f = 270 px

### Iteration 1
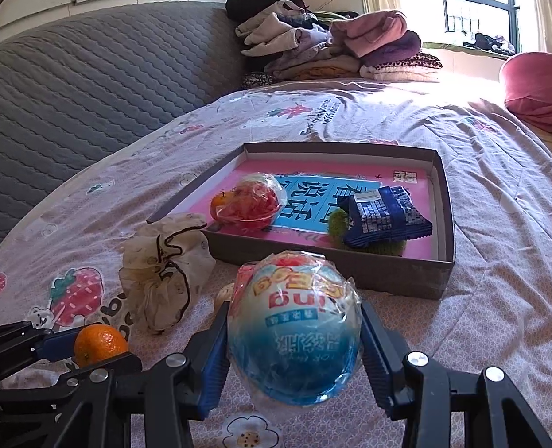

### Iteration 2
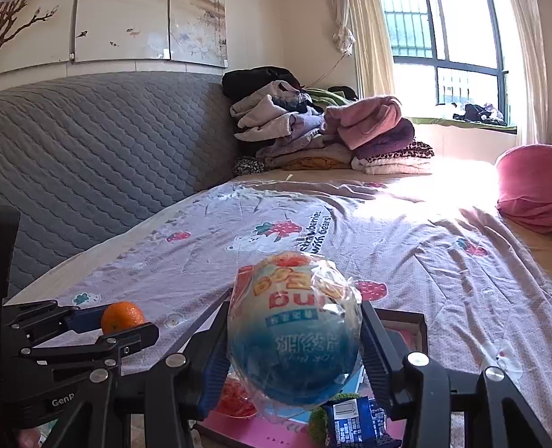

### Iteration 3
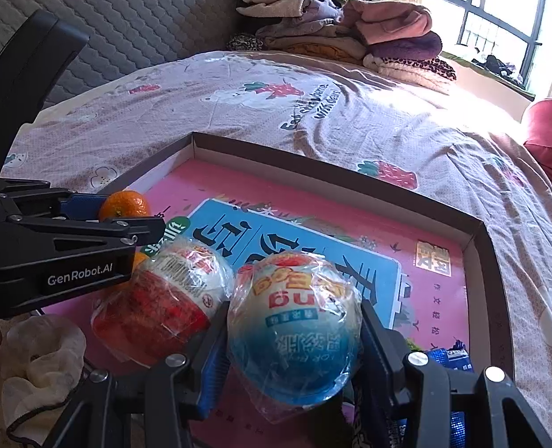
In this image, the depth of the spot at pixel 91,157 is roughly two hundred seventy millimetres.
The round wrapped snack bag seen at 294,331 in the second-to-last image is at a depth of seventy-seven millimetres.
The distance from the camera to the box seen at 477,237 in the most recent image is one hundred eighty-nine millimetres.
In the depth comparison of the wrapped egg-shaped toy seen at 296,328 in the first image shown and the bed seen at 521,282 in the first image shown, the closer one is the wrapped egg-shaped toy.
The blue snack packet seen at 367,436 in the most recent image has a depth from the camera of seventy-three millimetres.
